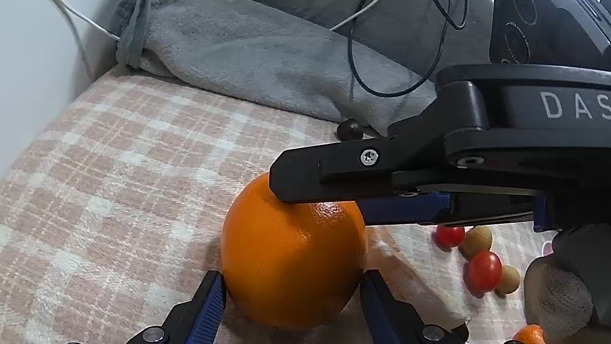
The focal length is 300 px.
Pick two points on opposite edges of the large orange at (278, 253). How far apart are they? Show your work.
Real size ~ 5.9 cm
Opposite edges: (221, 235), (359, 280)
Size in the image = sqrt((359 - 221)**2 + (280 - 235)**2) = 145 px
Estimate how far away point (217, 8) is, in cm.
21.8
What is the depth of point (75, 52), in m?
0.169
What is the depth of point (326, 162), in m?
0.092
